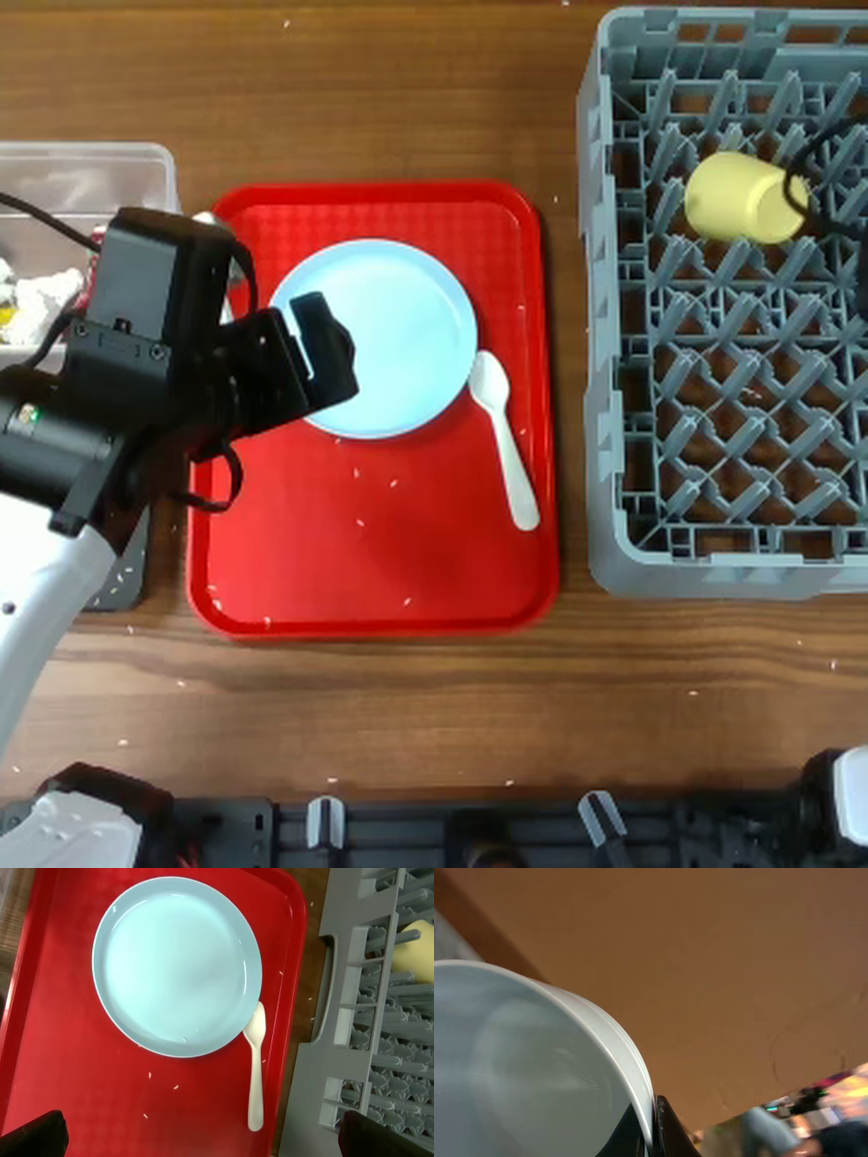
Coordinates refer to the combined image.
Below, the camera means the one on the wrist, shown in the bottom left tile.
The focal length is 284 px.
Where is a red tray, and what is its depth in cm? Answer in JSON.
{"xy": [57, 1085], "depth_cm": 26.4}
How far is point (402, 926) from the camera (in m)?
0.37
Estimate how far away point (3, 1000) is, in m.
0.25
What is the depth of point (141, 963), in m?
0.29
